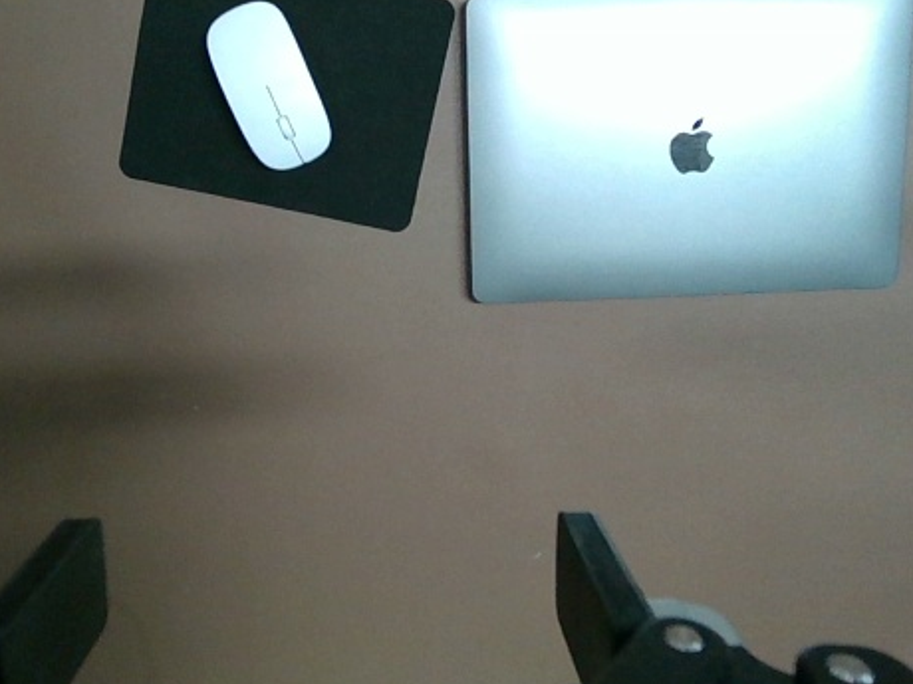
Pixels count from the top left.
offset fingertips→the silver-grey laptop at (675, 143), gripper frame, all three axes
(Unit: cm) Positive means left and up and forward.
-21.0, 9.8, 37.2

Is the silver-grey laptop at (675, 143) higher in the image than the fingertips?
yes

